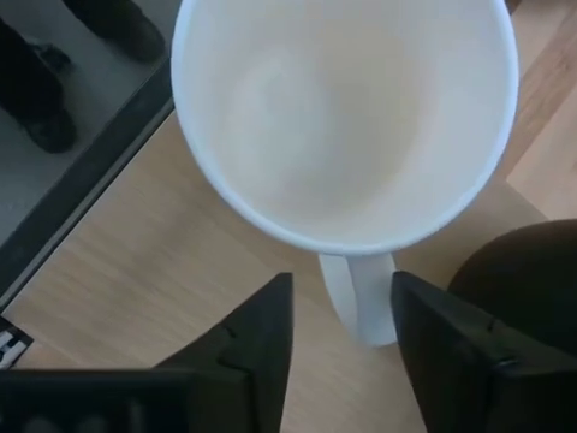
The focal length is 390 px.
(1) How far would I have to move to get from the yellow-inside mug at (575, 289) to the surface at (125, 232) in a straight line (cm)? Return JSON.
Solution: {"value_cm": 18.1}
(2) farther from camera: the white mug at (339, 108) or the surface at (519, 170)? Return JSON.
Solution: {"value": "surface at (519, 170)"}
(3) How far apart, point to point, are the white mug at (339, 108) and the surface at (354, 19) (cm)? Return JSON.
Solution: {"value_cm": 2.6}
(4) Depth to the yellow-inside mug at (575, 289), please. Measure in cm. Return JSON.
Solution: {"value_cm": 11.3}
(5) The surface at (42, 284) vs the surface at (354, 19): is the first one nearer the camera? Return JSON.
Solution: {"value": false}
